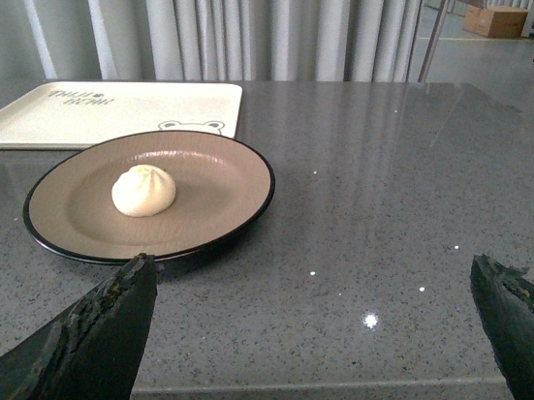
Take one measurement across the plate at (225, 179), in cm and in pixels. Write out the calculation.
True size ≈ 21.8 cm
Edges: (24, 208), (274, 185)
Size in the image = √((274 - 24)² + (208 - 185)²) = 251 px
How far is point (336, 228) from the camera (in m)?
0.385
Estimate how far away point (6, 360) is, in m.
0.063
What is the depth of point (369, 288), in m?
0.316
